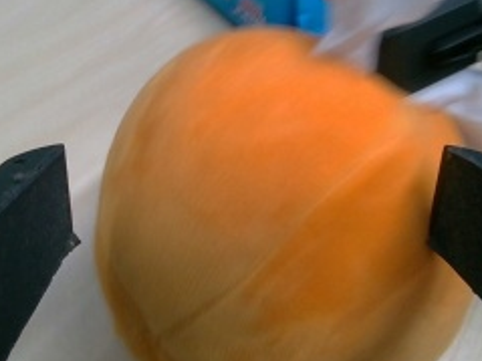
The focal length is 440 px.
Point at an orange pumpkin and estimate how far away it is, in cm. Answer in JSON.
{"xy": [269, 206], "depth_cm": 9.9}
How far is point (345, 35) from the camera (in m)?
0.131
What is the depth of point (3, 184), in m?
0.076
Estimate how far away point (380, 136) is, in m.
0.096
